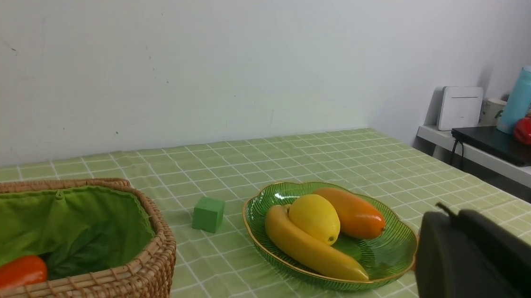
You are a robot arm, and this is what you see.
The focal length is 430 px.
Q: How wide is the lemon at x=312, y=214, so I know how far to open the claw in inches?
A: That'd be about 2.9 inches.
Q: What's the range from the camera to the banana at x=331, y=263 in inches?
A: I'd estimate 20.4 inches.
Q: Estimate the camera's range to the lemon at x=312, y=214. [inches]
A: About 22.7 inches.
